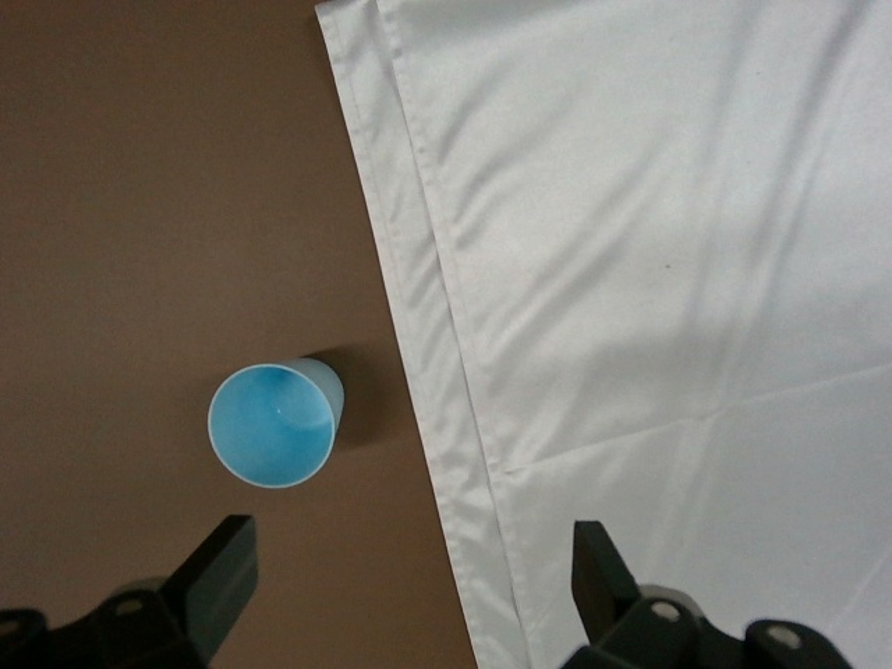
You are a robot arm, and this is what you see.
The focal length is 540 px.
Which horizontal direction does the cloth located at <630, 198> take toward the blue cup in this image, right or left?
Answer: left
With respect to the image's vertical axis, is the blue cup displaced down or up from the cloth located at <630, 198>?
Answer: down
